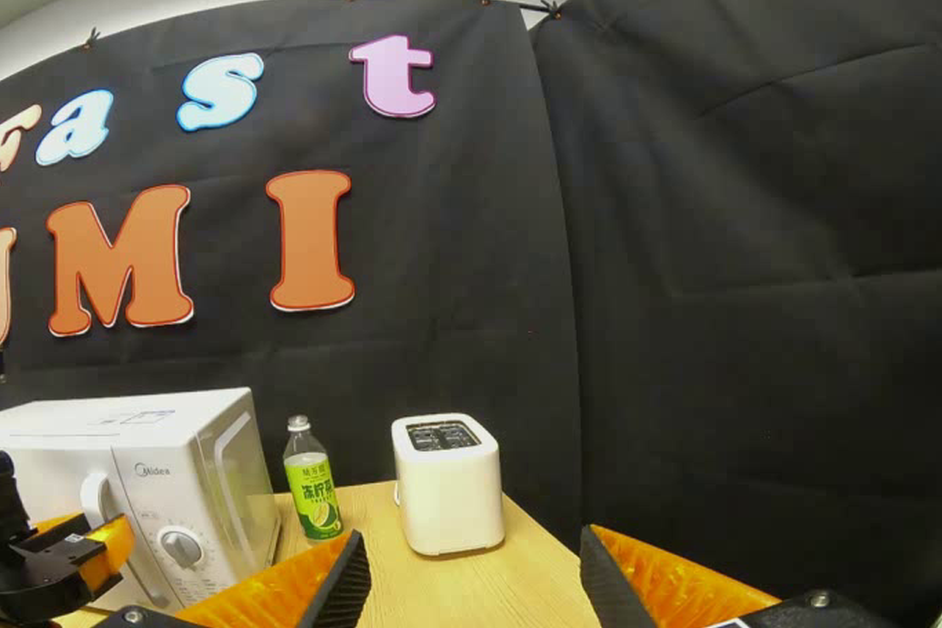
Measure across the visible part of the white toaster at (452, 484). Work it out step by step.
True span ~ 12.6 cm
Endpoints: (396, 489), (501, 480)
Span in the image = sqrt((501 - 396)**2 + (489 - 480)**2) = 105 px
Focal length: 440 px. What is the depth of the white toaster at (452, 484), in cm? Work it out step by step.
Distance from the camera = focal length * true span / span in the image = 440 * 12.6 / 105 = 52.8 cm
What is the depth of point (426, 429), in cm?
59.3
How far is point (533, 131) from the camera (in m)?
1.00
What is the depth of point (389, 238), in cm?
90.4
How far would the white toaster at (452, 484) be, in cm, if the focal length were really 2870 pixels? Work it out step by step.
Distance from the camera = focal length * true span / span in the image = 2870 * 12.6 / 105 = 344.4 cm
